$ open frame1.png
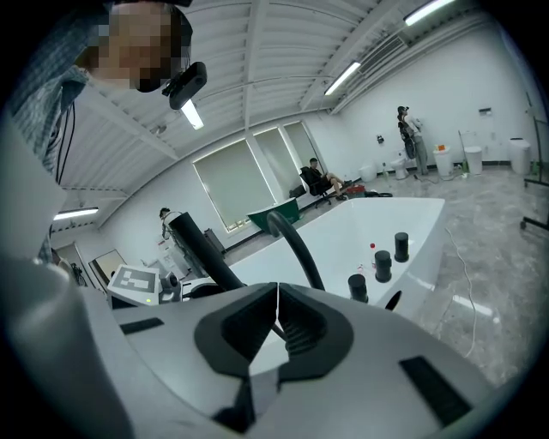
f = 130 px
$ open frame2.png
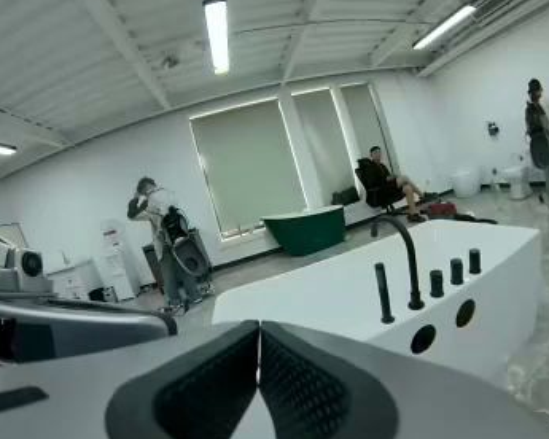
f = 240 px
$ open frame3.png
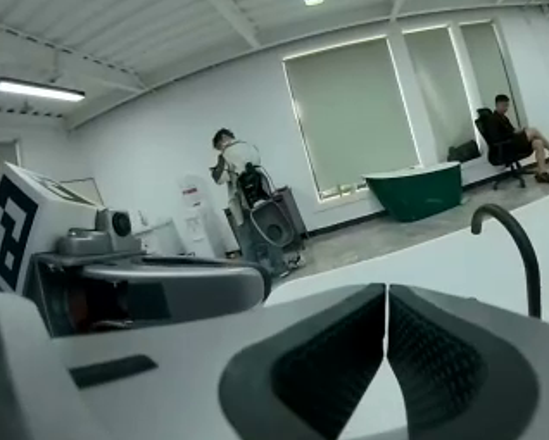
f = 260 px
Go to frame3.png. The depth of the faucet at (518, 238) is 0.30 metres.
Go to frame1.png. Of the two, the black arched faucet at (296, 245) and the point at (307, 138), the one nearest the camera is the black arched faucet at (296, 245).
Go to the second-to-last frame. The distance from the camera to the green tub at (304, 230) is 3.39 metres.
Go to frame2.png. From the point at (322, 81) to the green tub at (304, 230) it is 2.79 metres.
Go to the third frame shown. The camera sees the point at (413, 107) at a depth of 3.06 metres.
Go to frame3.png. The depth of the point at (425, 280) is 0.99 metres.
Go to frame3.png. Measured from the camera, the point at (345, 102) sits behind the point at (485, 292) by 2.43 metres.
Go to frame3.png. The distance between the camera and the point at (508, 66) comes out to 2.40 metres.
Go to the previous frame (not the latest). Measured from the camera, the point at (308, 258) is 3.38 metres away.
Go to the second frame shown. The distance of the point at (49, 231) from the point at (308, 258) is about 4.50 metres.
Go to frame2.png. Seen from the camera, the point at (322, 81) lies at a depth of 4.00 metres.
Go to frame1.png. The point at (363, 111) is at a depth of 2.77 metres.
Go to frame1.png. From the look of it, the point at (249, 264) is 0.91 metres from the camera.
